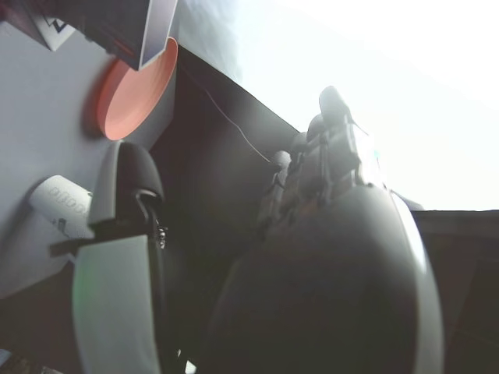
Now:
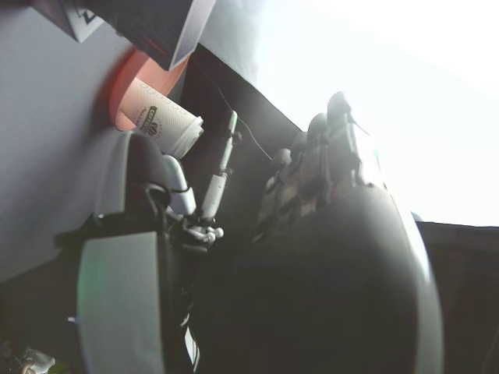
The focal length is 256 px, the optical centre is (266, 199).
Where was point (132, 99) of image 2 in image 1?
[119, 107]
